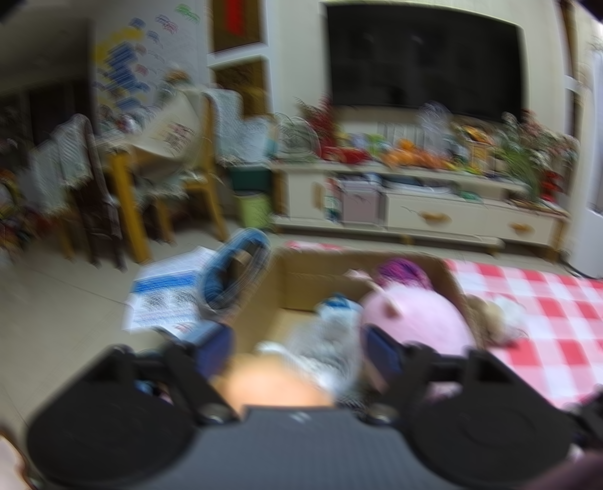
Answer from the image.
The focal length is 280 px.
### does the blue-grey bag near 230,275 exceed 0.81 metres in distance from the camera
nope

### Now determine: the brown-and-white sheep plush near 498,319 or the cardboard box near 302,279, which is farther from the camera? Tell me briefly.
The cardboard box.

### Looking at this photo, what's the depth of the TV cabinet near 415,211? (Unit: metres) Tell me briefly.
Looks like 1.30 metres.

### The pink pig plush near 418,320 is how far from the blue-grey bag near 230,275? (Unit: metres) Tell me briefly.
Best guess: 0.44 metres.

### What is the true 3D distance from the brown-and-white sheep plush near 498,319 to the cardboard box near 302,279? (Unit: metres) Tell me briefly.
Somewhere around 0.25 metres.

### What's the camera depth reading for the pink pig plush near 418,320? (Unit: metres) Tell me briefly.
Roughly 0.16 metres.

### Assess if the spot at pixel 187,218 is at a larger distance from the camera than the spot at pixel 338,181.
yep

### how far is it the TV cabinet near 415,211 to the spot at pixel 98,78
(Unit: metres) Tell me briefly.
I get 2.92 metres.

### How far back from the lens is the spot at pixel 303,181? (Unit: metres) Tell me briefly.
The spot at pixel 303,181 sits about 1.42 metres away.

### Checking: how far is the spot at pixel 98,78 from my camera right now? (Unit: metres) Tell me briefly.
Roughly 1.68 metres from the viewpoint.

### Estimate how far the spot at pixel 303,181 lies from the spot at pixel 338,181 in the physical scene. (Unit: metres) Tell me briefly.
Estimated: 0.19 metres.

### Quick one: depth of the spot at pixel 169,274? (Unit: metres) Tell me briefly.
The camera is 0.66 metres from the spot at pixel 169,274.

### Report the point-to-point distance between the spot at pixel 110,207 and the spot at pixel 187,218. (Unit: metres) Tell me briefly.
Estimated: 0.73 metres.

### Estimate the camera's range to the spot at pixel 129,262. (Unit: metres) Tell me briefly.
Close to 1.47 metres.

